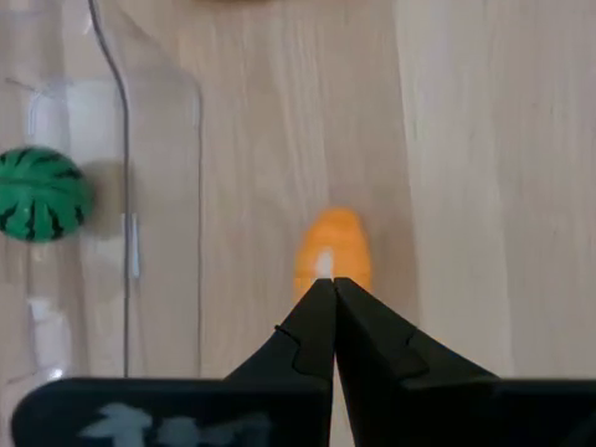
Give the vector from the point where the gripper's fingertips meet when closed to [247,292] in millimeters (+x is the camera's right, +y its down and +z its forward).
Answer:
(-41, 25, 147)

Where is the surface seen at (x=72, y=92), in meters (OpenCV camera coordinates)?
(-0.163, -0.095, 0.287)

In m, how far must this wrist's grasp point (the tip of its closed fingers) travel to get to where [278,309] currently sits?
0.148

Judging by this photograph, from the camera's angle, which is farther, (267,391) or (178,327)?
(178,327)

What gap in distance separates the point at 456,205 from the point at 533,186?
0.039 meters

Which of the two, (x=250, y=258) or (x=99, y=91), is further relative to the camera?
(x=99, y=91)

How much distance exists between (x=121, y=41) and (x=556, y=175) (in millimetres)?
284

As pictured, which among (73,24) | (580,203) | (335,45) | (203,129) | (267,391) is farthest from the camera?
(73,24)

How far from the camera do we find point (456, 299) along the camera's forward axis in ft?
0.737

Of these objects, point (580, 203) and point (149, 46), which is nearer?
point (580, 203)

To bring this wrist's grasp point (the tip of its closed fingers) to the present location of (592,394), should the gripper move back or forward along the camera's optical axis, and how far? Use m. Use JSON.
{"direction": "back", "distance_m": 0.075}

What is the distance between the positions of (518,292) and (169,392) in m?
0.224

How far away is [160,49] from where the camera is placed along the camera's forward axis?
0.879 feet

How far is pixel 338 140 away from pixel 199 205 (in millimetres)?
99

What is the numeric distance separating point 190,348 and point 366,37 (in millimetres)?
224

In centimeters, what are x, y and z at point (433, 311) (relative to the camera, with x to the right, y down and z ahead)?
(7.7, 4.9, 22.8)

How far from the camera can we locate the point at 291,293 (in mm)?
249

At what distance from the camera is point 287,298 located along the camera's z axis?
0.819 feet

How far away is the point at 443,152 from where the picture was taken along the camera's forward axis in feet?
0.736

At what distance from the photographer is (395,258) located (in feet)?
0.763

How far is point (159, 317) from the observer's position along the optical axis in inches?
10.75

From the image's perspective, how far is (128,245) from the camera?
0.912 feet

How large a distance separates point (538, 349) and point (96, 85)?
1.064ft

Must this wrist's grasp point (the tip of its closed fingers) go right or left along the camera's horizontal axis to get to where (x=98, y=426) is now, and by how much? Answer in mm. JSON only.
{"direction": "left", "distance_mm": 27}

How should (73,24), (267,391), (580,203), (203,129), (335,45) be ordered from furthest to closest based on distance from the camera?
1. (73,24)
2. (203,129)
3. (335,45)
4. (580,203)
5. (267,391)

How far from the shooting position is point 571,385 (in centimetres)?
3.5

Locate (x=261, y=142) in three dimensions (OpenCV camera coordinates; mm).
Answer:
(-23, -51, 251)
